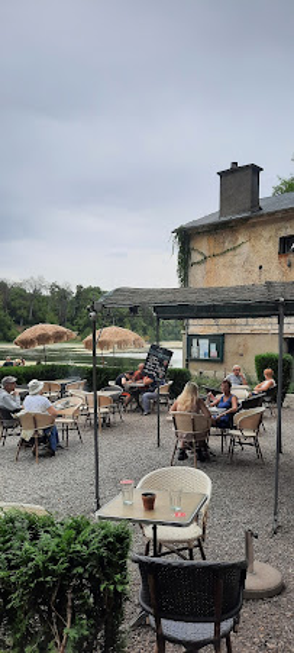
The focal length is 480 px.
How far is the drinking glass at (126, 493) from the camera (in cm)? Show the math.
Edges: (126, 479), (130, 505)
Physical size ~ 20.9 cm
Size in pixels = sqrt((130 - 126)**2 + (505 - 479)**2) = 26 px
Distance = focal length * physical size / size in pixels = 480 * 20.9 / 26 = 385.8 cm
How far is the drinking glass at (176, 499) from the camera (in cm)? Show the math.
Edges: (175, 489), (175, 511)
Physical size ~ 16.6 cm
Size in pixels = 511 - 489 = 22 px
Distance = focal length * physical size / size in pixels = 480 * 16.6 / 22 = 362.2 cm
